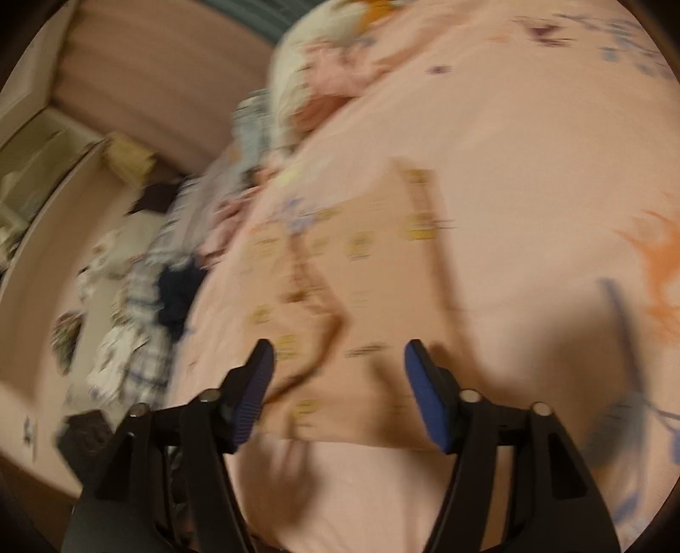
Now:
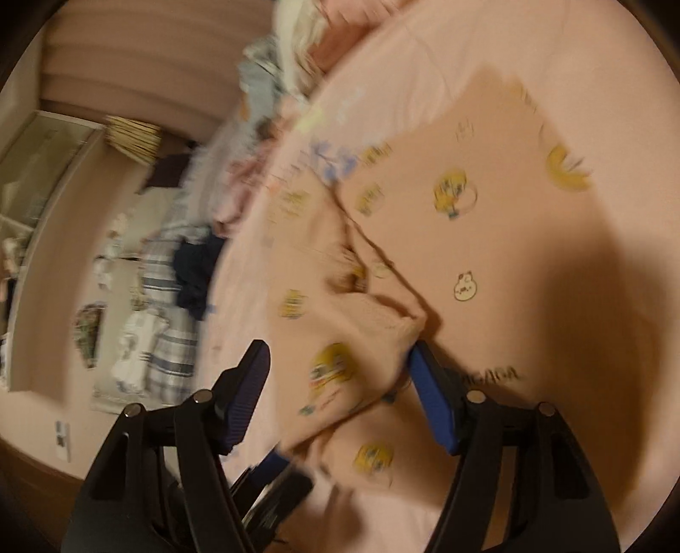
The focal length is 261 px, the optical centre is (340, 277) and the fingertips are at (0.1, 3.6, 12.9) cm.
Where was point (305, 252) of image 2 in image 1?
[271, 281]
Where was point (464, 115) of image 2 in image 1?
[384, 189]
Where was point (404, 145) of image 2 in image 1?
[343, 210]
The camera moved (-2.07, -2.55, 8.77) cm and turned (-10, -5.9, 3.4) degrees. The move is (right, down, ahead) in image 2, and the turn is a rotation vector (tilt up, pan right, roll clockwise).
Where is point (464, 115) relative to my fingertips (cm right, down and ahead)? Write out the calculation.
Match in image 1: (384, 189)
Lens distortion: too large to triangulate
Estimated depth ≈ 12.9 cm
Right of the camera ≈ 7.9 cm
Down from the camera ≈ -10.4 cm
From the fingertips = (right, down, depth) - fingertips = (7.9, -10.4, 12.9) - (0.1, 3.6, 12.9) = (7.8, -14.0, 0.0) cm
Between the fingers? no
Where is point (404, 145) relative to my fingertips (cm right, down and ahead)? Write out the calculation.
Match in image 1: (343, 210)
Lens distortion: too large to triangulate
Estimated depth ≈ 16.6 cm
Right of the camera ≈ 4.6 cm
Down from the camera ≈ -9.5 cm
From the fingertips = (right, down, depth) - fingertips = (4.6, -9.5, 16.6) - (0.1, 3.6, 12.9) = (4.5, -13.1, 3.7) cm
Between the fingers? no
